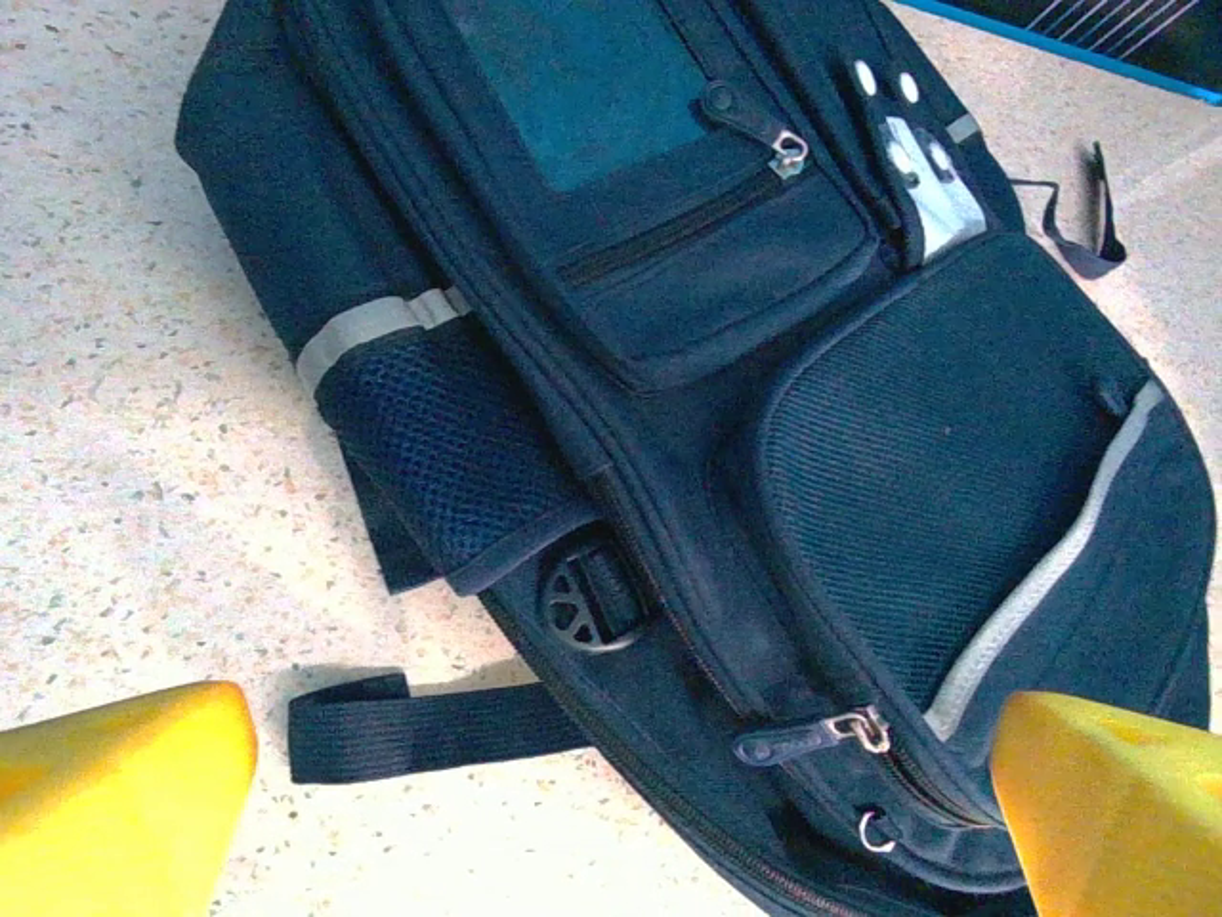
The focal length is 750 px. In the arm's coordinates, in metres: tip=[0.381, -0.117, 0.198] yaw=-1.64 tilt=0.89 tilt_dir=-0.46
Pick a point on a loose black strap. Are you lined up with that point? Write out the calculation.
Loose black strap: at (430, 726)
Going straight down, the gripper lands at: (399, 716)
Offset right in the image ~ 0.010 m
Offset up in the image ~ -0.003 m
Image right, in the arm's axes = (cos(yaw), sin(yaw)) = (cos(-1.64), sin(-1.64)) = (-0.069, -0.998)
Image up, in the arm's axes = (-sin(yaw), cos(yaw)) = (0.998, -0.069)
Move = offset right * image right + offset up * image up = 0.010 * (-0.069, -0.998) + (-0.003) * (0.998, -0.069) = (-0.004, -0.010) m
Goal = tip + move = (0.381, -0.117) + (-0.004, -0.010) = (0.377, -0.127) m
Distance to move = sqrt((-0.004)**2 + (-0.010)**2) = 0.011 m
Lined up (within 0.02 m)? 0.011 < 0.02, so yes
